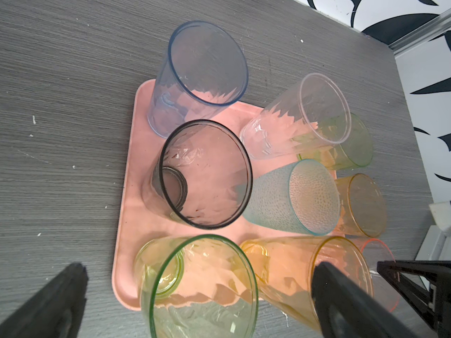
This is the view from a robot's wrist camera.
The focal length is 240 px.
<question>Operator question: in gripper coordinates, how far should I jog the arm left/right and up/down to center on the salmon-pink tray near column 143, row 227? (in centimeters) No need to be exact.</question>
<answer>left: 6 cm, down: 13 cm</answer>
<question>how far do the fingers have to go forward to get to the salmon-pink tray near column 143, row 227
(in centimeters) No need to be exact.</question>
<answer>16 cm</answer>
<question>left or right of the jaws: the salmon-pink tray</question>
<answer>left</answer>
